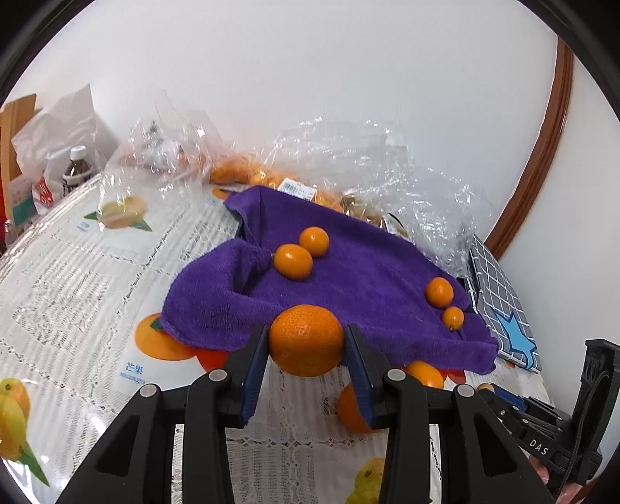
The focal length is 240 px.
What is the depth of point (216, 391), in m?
0.066
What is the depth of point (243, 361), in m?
0.083
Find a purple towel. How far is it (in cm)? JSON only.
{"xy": [349, 279], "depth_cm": 26.9}
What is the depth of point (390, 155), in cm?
42.3
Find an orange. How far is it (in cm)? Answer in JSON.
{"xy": [306, 339], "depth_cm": 10.4}
